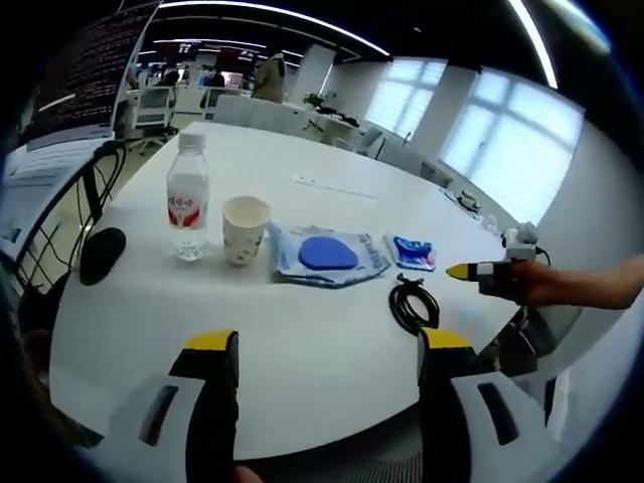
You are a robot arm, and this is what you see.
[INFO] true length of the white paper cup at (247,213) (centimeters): 9
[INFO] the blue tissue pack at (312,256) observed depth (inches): 13
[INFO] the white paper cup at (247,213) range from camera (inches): 10
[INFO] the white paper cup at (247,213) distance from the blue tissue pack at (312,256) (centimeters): 13
